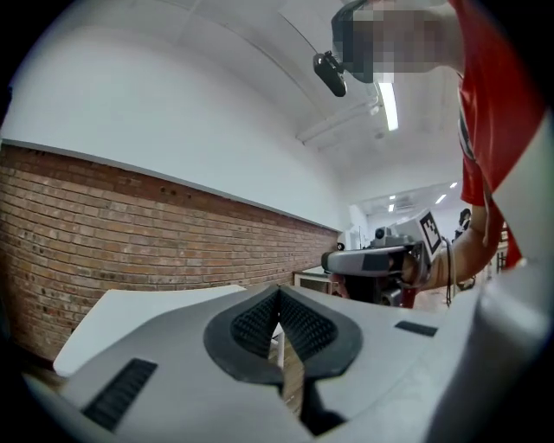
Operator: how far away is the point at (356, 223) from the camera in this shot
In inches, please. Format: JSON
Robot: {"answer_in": 149.1}
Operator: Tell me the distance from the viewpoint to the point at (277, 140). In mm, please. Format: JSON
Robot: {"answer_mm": 1645}
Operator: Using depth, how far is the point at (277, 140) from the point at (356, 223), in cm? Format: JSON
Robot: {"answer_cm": 350.1}
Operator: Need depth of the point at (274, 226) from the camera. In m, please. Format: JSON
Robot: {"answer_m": 1.543}
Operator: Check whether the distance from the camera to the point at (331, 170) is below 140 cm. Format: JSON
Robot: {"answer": false}
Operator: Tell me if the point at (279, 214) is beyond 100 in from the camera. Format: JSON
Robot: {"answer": false}
